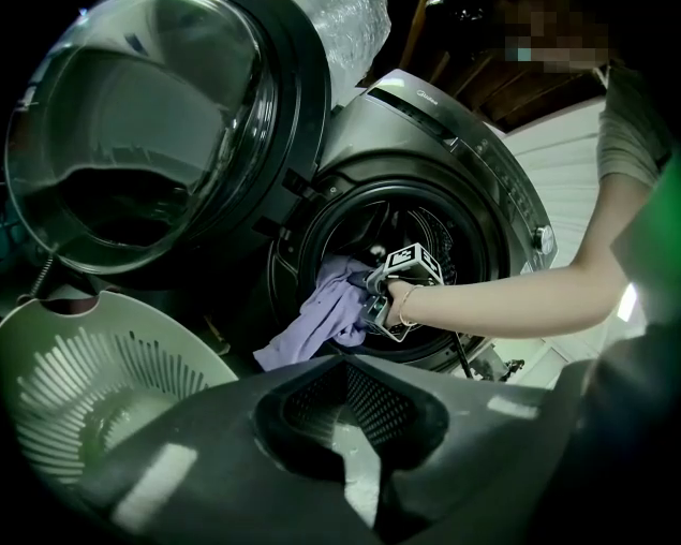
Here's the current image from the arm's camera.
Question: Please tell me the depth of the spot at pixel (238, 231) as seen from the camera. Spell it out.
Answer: two hundred eleven millimetres

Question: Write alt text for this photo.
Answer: A person's arm reaches to the opening of a front-loading washing machine with a lavender cloth, beside a pale laundry basket.

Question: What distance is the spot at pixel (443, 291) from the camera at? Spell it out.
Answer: two hundred millimetres

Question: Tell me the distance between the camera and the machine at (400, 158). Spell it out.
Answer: two hundred thirty millimetres

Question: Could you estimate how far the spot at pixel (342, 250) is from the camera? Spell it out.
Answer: seven hundred twenty-five millimetres

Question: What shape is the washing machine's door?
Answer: The door is round, with a bulging glass centre.

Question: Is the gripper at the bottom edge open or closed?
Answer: Can't tell from this view

